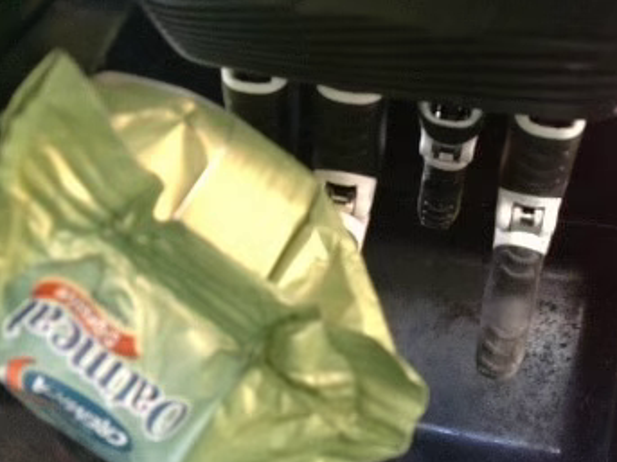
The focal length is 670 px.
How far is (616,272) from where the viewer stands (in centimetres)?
40.0

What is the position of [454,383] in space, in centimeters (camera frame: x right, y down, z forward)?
(9.3, 10.0, 42.2)

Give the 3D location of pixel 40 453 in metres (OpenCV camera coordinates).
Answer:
(-0.094, 0.075, 0.216)

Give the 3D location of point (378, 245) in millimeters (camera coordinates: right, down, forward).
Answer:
(48, 10, 465)

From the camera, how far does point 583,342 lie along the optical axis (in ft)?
1.32

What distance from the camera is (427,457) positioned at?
40.6 centimetres

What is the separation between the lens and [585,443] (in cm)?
38.0

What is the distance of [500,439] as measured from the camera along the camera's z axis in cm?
40.3

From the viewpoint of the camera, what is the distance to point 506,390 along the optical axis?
411 mm

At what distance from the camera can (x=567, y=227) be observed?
1.371 ft

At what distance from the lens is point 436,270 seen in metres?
0.45

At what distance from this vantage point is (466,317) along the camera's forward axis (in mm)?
433
